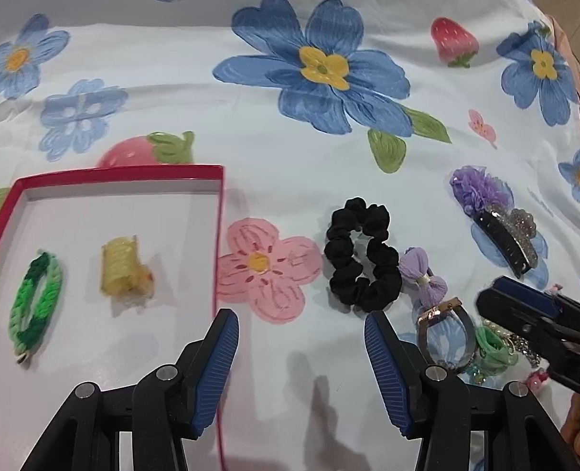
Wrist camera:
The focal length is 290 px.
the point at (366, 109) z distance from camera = 34 cm.
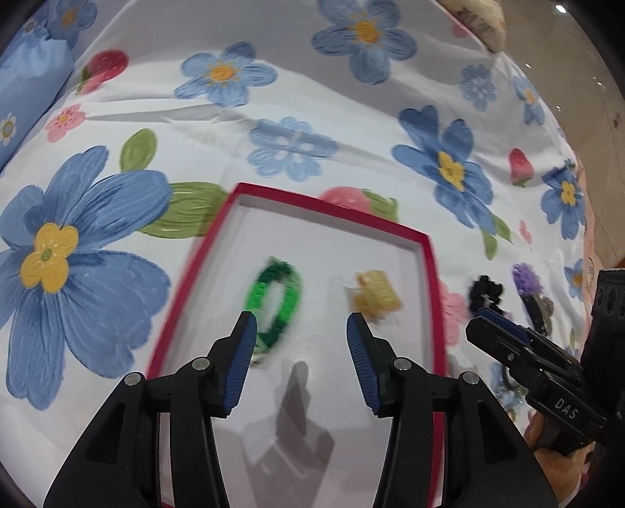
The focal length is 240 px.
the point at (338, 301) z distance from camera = 20 cm.
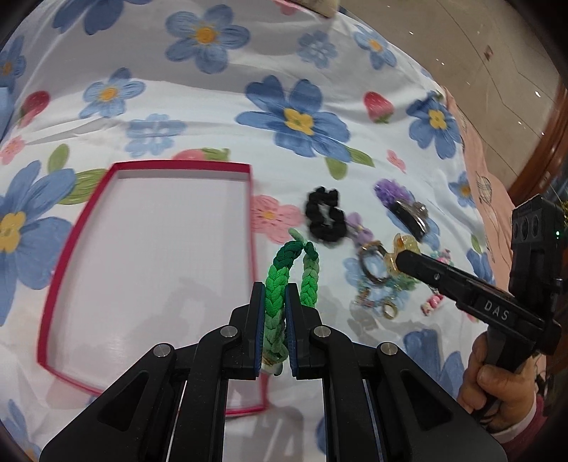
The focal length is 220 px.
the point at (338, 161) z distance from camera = 40 cm.
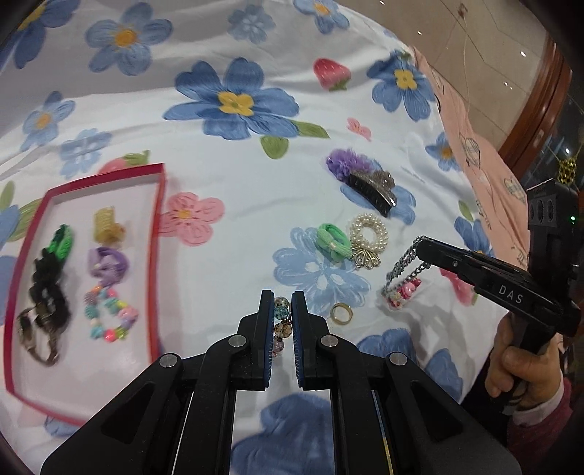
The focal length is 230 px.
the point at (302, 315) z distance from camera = 9 cm.
